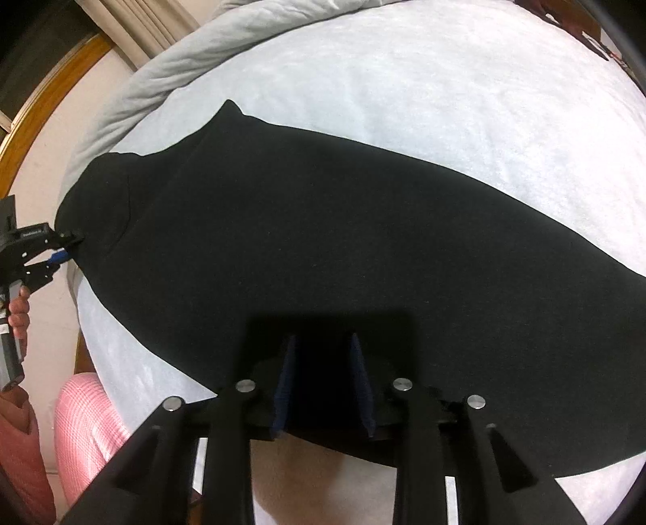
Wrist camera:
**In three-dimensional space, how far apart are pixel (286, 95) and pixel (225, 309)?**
Around 25.1 cm

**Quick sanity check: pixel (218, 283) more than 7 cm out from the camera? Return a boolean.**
True

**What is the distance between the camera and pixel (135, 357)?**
Around 16.7 cm

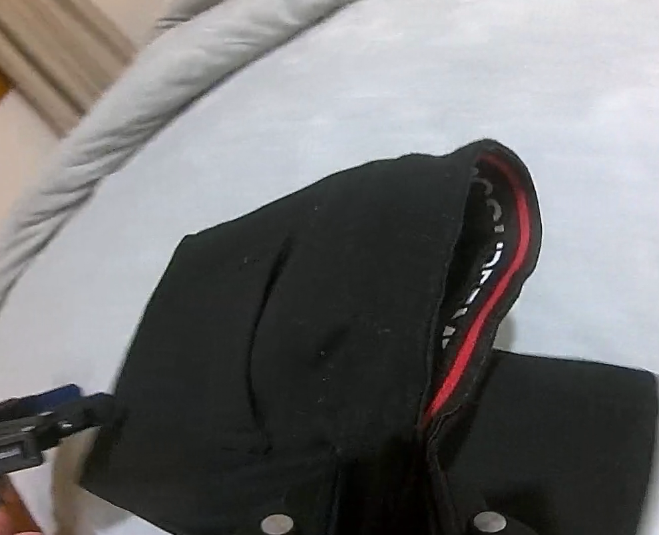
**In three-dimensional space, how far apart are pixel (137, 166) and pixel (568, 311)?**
Around 64.7 cm

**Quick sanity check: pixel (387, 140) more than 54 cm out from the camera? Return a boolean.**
False

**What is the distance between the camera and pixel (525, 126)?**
Around 31.0 cm

